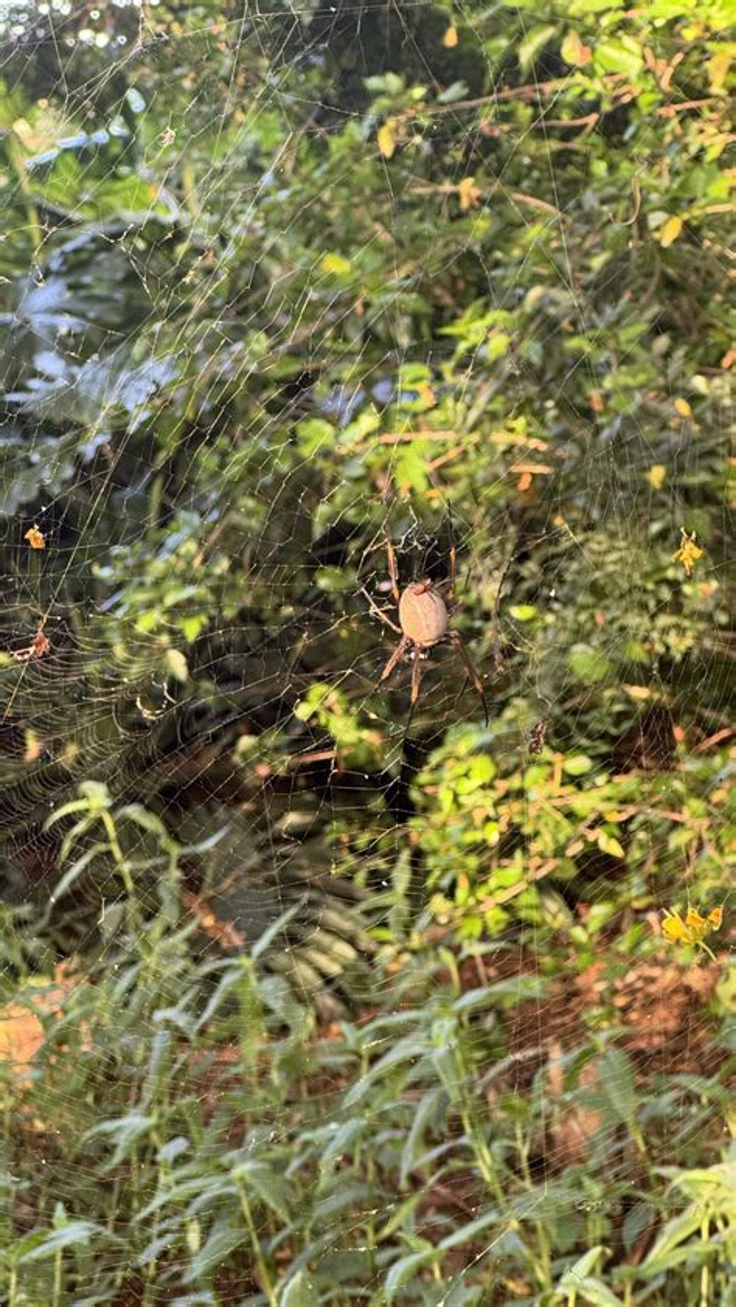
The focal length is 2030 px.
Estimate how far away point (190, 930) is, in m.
1.47
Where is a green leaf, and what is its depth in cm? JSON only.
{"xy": [61, 1241], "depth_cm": 138.3}
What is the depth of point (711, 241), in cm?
150.3
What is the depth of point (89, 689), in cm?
141.5
